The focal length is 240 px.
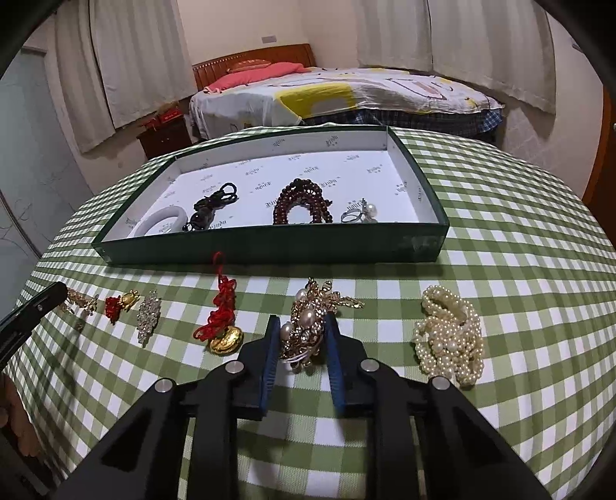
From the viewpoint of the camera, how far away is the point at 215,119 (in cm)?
101.1

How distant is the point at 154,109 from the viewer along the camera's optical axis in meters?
1.61

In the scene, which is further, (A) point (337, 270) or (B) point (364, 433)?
(A) point (337, 270)

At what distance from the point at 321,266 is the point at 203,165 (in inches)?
11.18

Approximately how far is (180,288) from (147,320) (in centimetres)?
3.8

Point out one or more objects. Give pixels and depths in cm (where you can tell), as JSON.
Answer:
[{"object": "pearl strand", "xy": [450, 339]}, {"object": "pearl brooch", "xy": [308, 327], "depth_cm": 11.5}, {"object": "red tassel charm", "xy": [221, 319], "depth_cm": 13.4}]

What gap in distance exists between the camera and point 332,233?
0.455ft

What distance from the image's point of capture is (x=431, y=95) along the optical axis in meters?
0.64

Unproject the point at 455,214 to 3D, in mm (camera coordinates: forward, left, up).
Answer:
(180, -143, 46)

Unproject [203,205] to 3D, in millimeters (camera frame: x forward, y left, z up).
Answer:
(229, 102, 61)

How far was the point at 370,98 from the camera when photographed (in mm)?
526

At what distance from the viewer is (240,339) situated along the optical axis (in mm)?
131

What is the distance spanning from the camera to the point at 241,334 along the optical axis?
13.3cm

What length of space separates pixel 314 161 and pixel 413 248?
18.8 cm

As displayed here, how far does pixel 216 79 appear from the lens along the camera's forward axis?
1726mm

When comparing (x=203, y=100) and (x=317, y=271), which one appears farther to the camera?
(x=203, y=100)

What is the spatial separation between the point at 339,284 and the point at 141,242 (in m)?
0.16

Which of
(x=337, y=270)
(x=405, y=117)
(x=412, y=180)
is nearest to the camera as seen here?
(x=337, y=270)
